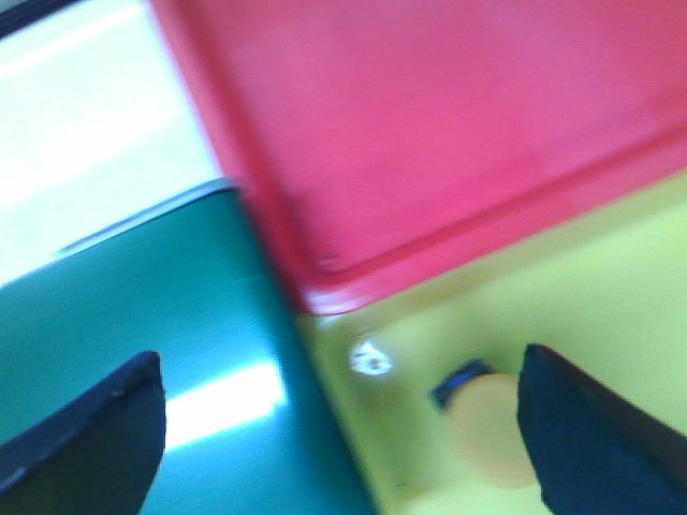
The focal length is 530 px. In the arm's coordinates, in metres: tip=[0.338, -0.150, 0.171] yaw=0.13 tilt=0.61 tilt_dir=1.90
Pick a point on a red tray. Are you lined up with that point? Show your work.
Red tray: pixel (399, 138)
Spot straight below the gripper: (394, 380)
Error right in the picture ≈ 0.009 m
Error up in the picture ≈ 0.127 m
Picture right, in the arm's axes = (cos(yaw), sin(yaw)) = (cos(0.13), sin(0.13)) = (0.992, 0.130)
Picture up, in the arm's axes = (-sin(yaw), cos(yaw)) = (-0.130, 0.992)
Move = error right × picture right + error up × picture up = 0.009 × (0.992, 0.130) + 0.127 × (-0.130, 0.992) = (-0.008, 0.127) m
Target = tip + move = (0.338, -0.150) + (-0.008, 0.127) = (0.330, -0.023) m
Distance to move = √((-0.008)² + 0.127²) = 0.127 m
Lined up (within 0.02 m)? 0.127 ≥ 0.02, so no
